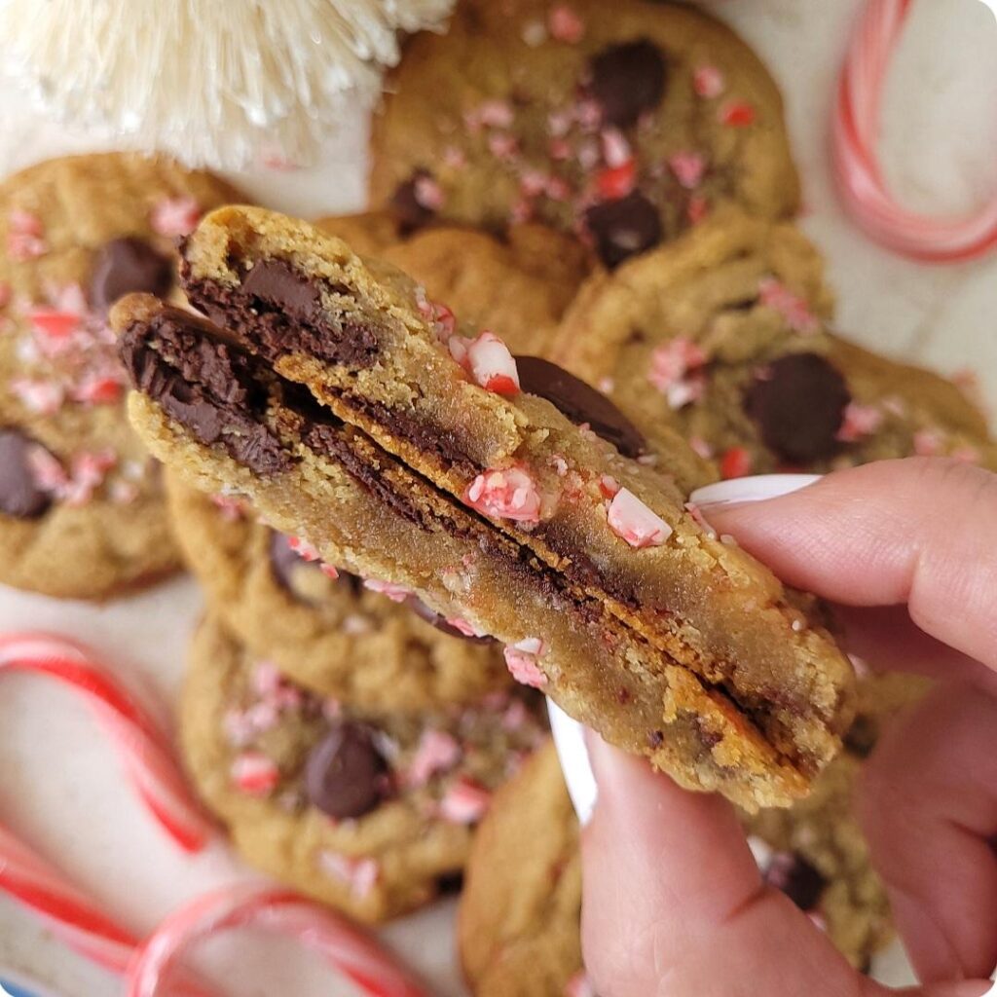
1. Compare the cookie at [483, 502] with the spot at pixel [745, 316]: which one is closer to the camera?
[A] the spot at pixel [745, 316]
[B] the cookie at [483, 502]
[B] the cookie at [483, 502]
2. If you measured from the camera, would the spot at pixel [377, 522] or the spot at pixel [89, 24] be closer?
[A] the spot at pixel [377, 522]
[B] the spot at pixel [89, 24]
[A] the spot at pixel [377, 522]
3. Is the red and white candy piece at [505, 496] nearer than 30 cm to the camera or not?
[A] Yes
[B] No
[A] Yes
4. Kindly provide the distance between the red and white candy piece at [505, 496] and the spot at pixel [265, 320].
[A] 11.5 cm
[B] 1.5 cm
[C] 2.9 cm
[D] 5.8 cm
[C] 2.9 cm
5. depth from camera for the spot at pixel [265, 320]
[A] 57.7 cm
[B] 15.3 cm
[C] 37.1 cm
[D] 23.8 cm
[B] 15.3 cm
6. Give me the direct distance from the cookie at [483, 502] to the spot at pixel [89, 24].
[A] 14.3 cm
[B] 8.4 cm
[B] 8.4 cm
